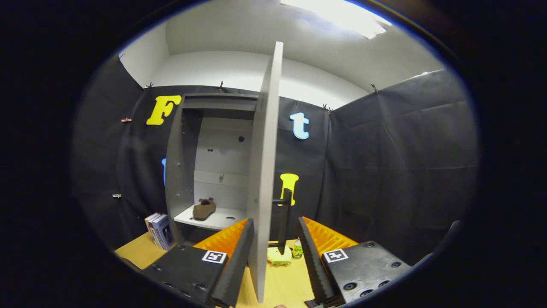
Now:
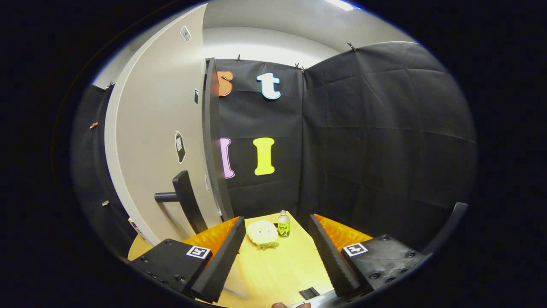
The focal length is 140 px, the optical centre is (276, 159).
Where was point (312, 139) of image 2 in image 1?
[332, 178]
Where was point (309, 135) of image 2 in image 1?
[329, 174]
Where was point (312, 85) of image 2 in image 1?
[336, 128]
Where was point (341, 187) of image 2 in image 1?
[353, 222]
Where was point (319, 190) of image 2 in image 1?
[332, 225]
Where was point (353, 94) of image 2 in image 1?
[372, 139]
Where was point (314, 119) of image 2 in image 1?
[336, 160]
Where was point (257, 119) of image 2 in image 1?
[286, 155]
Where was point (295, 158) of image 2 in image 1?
[314, 194]
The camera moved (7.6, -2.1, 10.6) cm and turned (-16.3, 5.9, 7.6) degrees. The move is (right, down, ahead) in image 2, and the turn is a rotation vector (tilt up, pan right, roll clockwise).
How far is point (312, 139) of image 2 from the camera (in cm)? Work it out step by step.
Match in image 1: (332, 178)
Lens distortion: small
With the camera's turn undone = (332, 178) rotated by (16.3, -5.9, -7.6) degrees = (316, 132)
Disparity in y = 132 - 139 = -7 px, too small to triangulate
Depth ~ 104.0 cm
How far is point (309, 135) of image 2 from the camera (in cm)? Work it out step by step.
Match in image 1: (329, 174)
Lens distortion: small
With the camera's turn undone = (329, 174) rotated by (16.3, -5.9, -7.6) degrees = (313, 128)
Disparity in y = 128 - 135 = -7 px, too small to triangulate
Depth ~ 106.4 cm
